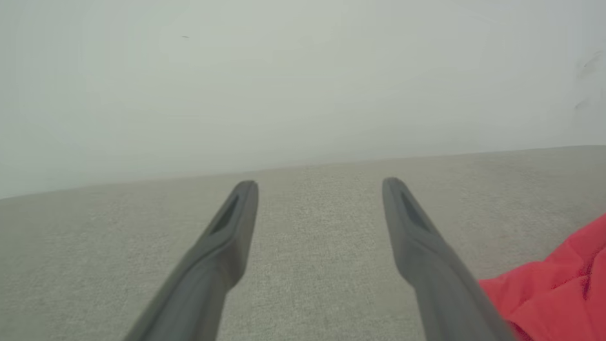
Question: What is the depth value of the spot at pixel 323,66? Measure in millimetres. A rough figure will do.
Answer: roughly 554 mm

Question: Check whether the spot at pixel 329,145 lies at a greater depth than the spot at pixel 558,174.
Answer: yes

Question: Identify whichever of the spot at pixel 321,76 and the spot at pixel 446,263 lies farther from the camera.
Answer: the spot at pixel 321,76

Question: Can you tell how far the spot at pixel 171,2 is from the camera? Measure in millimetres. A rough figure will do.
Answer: roughly 483 mm

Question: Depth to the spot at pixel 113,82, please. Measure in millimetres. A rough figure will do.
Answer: roughly 528 mm

